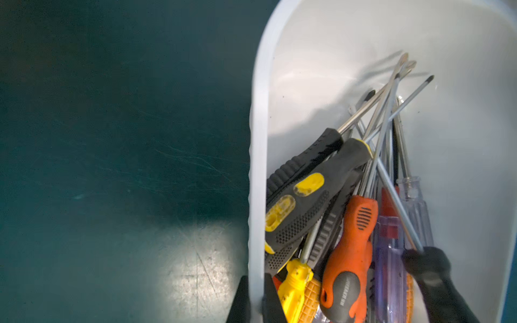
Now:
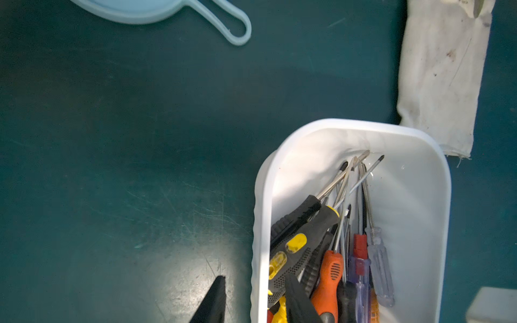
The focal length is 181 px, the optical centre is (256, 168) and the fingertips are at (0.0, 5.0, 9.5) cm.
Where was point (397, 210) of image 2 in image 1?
[442, 151]
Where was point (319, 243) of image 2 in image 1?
[341, 188]
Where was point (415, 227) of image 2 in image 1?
[470, 171]
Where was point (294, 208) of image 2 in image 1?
[305, 148]
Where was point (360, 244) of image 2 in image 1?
[390, 199]
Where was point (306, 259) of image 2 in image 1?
[322, 205]
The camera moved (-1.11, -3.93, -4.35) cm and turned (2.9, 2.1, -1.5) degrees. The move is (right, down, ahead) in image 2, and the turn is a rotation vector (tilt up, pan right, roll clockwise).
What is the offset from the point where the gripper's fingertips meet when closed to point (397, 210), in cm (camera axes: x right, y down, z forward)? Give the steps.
In image 1: (442, 151)
Lens distortion: small, but non-square pixels can throw off triangulation
Depth ≈ 17.7 cm
Right of the camera ≈ 13.8 cm
Down from the camera ≈ 3.8 cm
From the fingertips = (right, down, depth) - fingertips = (13.8, 3.8, 17.7) - (0.0, 5.0, 9.5) = (13.8, -1.2, 8.2) cm
Between the fingers? no
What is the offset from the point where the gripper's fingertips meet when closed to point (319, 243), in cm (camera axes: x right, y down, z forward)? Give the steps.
In image 1: (341, 188)
Lens distortion: small, but non-square pixels can throw off triangulation
Depth ≈ 16.3 cm
Right of the camera ≈ 5.7 cm
Down from the camera ≈ 6.4 cm
From the fingertips = (right, down, depth) - fingertips = (5.7, 6.4, 16.3) - (0.0, 5.0, 9.5) = (5.7, 1.4, 6.8) cm
Between the fingers? no
